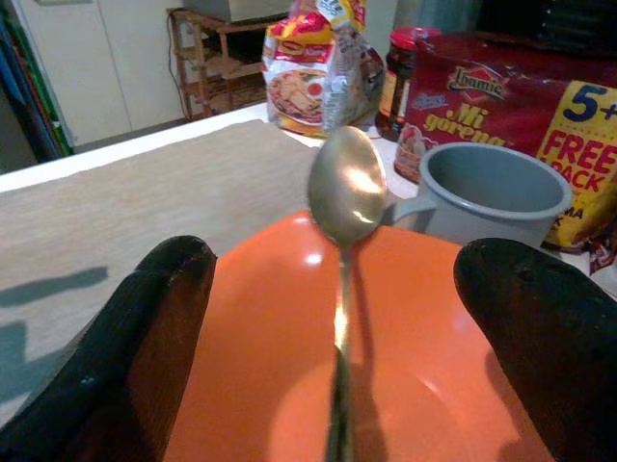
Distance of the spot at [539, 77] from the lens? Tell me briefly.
About 26.3 centimetres from the camera.

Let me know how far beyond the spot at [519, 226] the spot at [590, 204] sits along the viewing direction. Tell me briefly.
By about 6.6 centimetres.

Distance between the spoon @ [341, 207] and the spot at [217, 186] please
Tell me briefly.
Somewhere around 18.7 centimetres.

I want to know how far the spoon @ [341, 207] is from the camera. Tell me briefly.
I'd say 19.7 centimetres.

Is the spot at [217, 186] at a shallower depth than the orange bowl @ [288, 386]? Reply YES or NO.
NO

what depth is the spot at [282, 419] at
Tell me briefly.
17.7 centimetres from the camera.

